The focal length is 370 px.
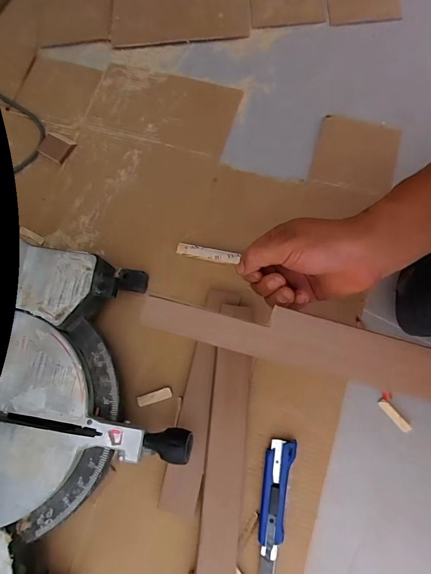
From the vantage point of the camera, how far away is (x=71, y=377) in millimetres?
463

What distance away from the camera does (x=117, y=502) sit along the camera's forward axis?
1.633 feet

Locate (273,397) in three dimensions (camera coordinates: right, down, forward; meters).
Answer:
(0.080, 0.154, 0.515)

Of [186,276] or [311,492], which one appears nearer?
[311,492]

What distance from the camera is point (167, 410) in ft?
1.70

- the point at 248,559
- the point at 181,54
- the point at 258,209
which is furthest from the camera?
the point at 181,54

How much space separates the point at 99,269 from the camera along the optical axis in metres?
0.51

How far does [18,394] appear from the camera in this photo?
0.46m

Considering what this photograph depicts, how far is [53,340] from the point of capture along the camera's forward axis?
0.48 meters

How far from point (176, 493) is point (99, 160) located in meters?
0.53

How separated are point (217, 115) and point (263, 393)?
466 mm

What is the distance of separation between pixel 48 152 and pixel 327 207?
473 millimetres

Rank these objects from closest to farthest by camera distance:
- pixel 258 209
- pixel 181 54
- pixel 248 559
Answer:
pixel 248 559, pixel 258 209, pixel 181 54

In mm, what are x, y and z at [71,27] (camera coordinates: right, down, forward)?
(-265, -479, 684)

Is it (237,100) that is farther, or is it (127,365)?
(237,100)

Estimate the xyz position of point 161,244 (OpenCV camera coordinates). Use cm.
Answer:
(-8.4, -6.7, 58.5)

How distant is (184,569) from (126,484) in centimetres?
12.9

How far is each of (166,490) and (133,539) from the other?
0.09 m

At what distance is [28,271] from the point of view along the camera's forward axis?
49.6cm

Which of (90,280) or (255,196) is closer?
(90,280)

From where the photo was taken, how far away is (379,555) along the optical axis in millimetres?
476

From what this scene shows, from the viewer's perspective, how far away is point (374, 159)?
0.59 metres

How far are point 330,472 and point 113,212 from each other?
50.2 centimetres
